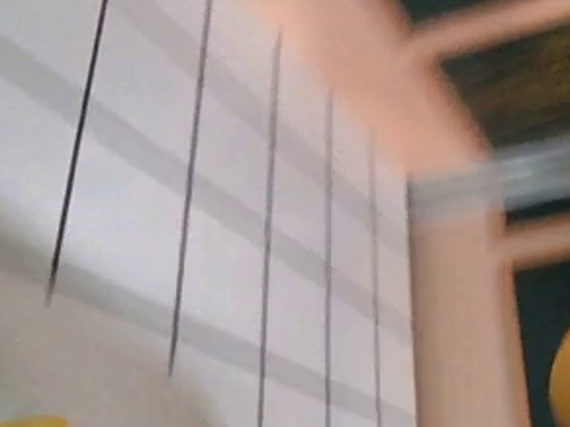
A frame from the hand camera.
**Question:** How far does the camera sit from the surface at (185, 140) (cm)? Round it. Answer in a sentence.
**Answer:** The estimated depth of the surface at (185, 140) from the camera is 55cm.

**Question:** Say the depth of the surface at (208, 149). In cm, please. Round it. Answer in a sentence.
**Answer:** The distance between the lens and the surface at (208, 149) is 58cm.

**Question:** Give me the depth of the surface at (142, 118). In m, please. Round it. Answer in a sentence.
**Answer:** The surface at (142, 118) lies at roughly 0.52m from the camera.

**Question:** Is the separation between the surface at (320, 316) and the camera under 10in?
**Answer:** No

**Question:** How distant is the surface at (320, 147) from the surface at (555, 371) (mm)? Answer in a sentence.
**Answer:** The 3D distance between the surface at (555, 371) and the surface at (320, 147) comes to 345mm.

